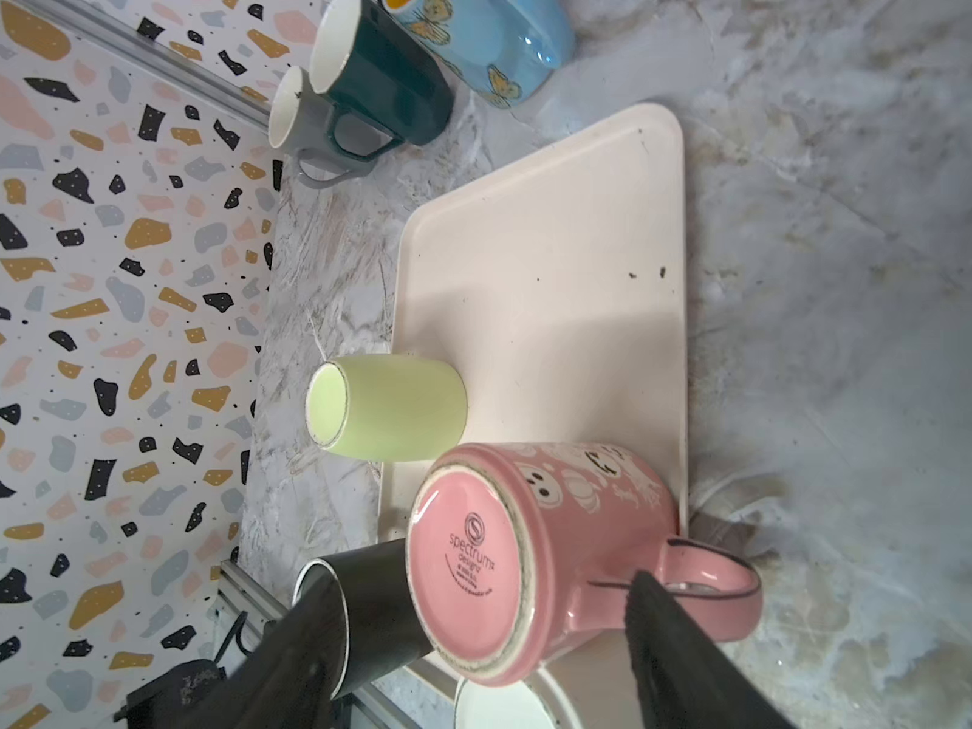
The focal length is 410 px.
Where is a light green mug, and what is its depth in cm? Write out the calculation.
Pixel: (386, 403)
Opposite edges: (305, 407), (466, 407)
Apparent size = 466 − 305 = 161 px
Real size ≈ 12.0 cm
Depth = focal length × real size / apparent size = 410 × 12.0 / 161 = 30.6 cm
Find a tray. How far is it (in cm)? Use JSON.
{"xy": [539, 266], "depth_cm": 30.5}
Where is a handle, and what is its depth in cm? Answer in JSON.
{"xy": [709, 581], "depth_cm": 16.8}
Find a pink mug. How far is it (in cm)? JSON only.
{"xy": [539, 522], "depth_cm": 14.5}
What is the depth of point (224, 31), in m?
0.594
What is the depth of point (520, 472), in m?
0.158
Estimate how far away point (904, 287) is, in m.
0.175
